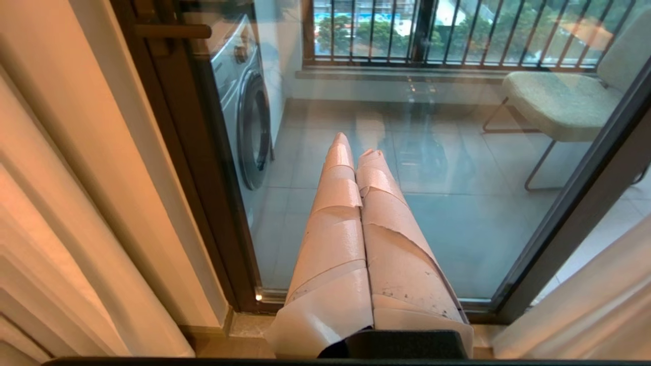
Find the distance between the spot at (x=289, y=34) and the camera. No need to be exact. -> 60cm
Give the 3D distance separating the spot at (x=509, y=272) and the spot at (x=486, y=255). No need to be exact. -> 13cm
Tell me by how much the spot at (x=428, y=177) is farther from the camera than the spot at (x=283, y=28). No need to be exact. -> 19cm
